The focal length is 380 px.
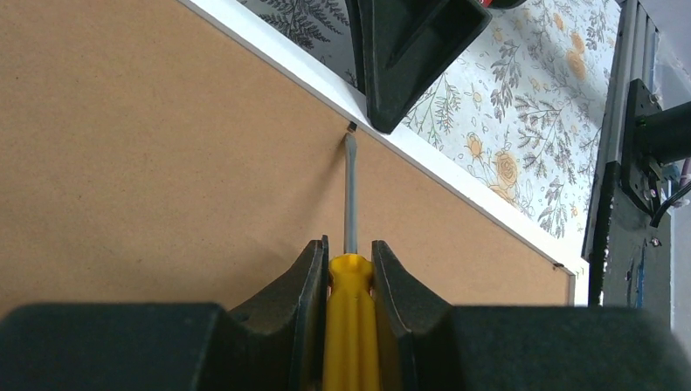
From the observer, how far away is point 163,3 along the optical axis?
17.5 cm

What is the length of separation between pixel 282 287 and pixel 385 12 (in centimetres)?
15.3

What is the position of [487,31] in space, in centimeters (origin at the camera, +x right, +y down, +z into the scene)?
(13.4, -15.4, 34.7)

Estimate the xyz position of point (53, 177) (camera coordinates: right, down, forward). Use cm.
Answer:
(-10.6, -0.6, 13.8)

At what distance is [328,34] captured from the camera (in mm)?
247

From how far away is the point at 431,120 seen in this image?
0.909 feet

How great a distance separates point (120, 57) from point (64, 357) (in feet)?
0.53

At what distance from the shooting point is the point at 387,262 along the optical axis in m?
0.11

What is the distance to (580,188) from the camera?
36.4 cm

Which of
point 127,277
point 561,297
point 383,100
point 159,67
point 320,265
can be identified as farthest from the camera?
point 561,297

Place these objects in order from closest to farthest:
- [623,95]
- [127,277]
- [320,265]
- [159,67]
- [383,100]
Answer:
[320,265] → [127,277] → [159,67] → [383,100] → [623,95]

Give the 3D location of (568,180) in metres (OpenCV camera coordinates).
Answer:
(0.216, -0.015, 0.355)

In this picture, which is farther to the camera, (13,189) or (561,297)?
(561,297)

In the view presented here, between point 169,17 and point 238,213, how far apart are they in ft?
0.32

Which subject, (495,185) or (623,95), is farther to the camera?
(623,95)

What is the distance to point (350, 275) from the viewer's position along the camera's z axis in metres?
0.12

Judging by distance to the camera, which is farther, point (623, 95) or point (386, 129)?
point (623, 95)

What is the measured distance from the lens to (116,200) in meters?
0.15

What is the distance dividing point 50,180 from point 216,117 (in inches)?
2.64

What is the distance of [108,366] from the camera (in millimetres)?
31

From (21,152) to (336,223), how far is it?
5.04 inches

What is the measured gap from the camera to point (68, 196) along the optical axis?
0.456 feet
